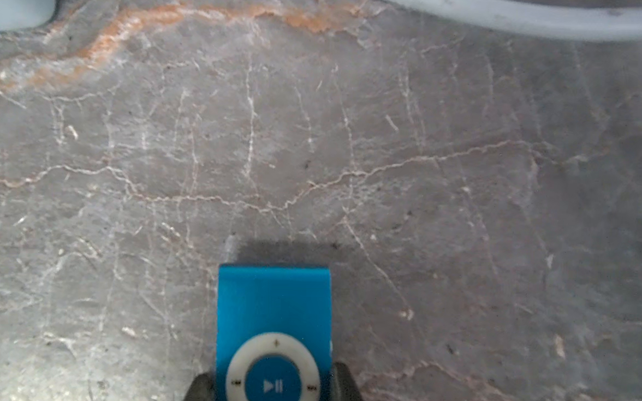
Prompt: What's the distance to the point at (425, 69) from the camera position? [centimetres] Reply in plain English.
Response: 11.2 centimeters from the camera.

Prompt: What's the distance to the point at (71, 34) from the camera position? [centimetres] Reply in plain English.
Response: 9.9 centimeters from the camera.

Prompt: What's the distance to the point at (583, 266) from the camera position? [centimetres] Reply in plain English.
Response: 11.3 centimeters from the camera.

